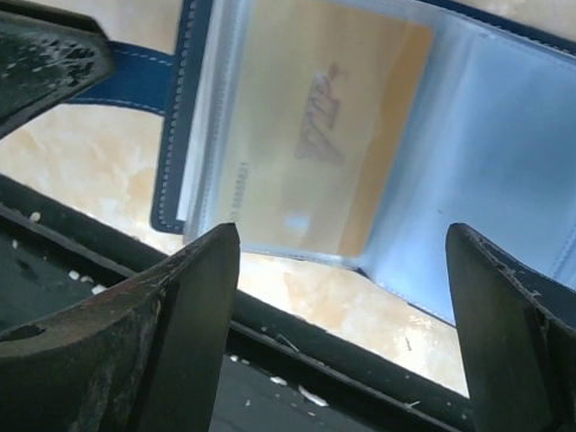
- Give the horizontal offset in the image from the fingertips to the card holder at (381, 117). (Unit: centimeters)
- Right: 1.2 centimeters.
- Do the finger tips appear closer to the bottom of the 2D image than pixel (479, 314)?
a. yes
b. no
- b.
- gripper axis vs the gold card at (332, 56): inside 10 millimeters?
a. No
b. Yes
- a.
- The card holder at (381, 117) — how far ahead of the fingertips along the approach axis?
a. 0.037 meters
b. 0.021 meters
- a.
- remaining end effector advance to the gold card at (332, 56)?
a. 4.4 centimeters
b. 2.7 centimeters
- a.
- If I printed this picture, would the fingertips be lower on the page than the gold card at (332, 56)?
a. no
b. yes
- b.
